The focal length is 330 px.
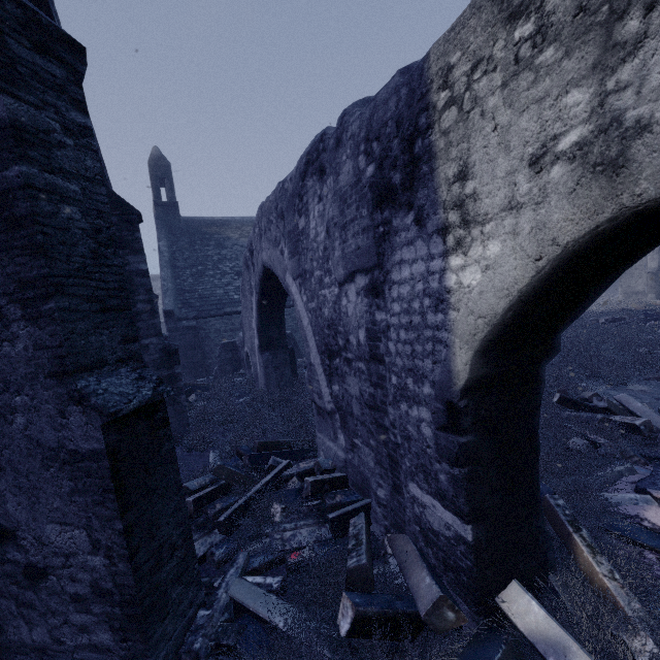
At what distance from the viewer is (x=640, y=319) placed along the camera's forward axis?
13.7m

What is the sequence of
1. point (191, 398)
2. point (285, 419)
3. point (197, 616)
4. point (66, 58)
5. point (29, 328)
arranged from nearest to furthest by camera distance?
point (29, 328)
point (66, 58)
point (197, 616)
point (285, 419)
point (191, 398)

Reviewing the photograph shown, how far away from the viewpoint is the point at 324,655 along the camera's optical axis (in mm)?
2213

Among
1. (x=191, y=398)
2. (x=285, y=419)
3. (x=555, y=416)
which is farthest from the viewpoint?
(x=191, y=398)

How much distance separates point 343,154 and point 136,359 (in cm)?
266

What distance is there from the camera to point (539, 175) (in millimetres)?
1500

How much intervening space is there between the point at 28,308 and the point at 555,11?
3.36 m

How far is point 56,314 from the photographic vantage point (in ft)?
7.31

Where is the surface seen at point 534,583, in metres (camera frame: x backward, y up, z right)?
(-2.33, -1.79, 1.45)

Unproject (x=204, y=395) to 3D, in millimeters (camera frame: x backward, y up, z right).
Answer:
(-9922, -1969, -3767)

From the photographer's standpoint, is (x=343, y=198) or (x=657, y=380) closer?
(x=343, y=198)

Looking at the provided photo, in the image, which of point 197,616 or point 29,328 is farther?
point 197,616

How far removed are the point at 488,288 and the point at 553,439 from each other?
434cm

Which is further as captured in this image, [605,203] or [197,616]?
[197,616]

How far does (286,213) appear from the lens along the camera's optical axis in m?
5.07

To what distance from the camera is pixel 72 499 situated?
92.9 inches

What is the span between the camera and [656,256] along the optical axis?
1906 centimetres

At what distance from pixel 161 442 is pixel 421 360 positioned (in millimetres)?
2207

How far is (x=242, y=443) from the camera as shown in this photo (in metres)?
6.19

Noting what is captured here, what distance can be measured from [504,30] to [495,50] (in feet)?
0.24

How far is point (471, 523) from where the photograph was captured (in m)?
2.29

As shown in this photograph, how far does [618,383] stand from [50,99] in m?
10.4

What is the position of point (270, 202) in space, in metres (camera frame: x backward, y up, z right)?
(-5.85, 2.26, -1.05)
